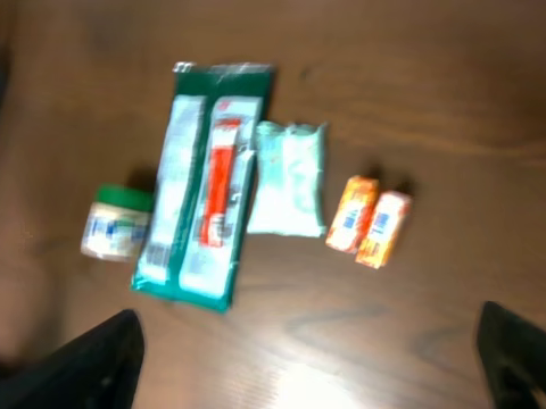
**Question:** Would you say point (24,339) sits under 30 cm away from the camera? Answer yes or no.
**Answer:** no

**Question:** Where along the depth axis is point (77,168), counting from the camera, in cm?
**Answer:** 55.9 cm

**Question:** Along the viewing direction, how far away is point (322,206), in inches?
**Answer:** 17.0 in

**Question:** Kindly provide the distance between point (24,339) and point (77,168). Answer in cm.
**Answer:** 25.3 cm

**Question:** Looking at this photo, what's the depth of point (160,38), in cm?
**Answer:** 54.1 cm

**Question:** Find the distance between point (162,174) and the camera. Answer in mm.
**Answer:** 496 mm

